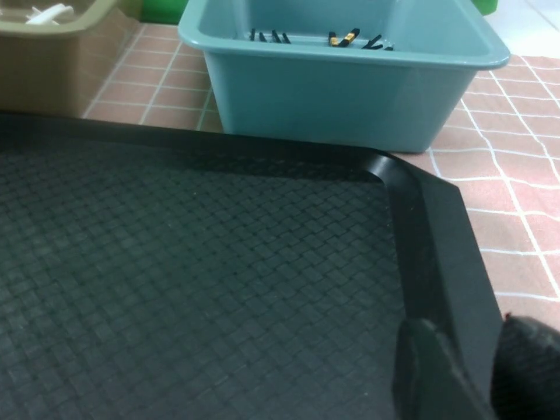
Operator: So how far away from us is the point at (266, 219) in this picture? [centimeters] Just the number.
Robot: 34.1
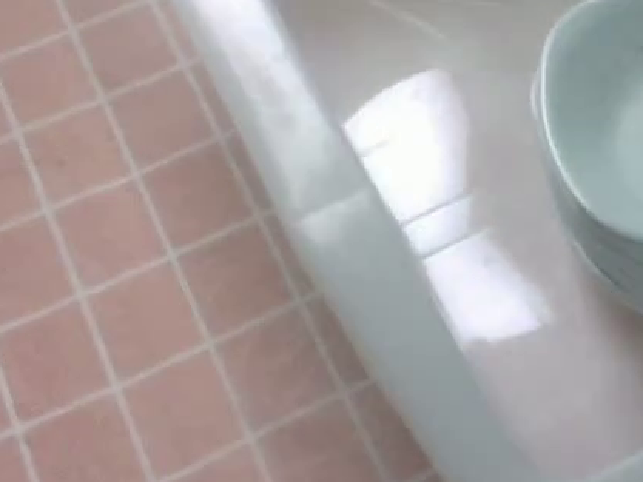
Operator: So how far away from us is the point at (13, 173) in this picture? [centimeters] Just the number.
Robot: 65.3
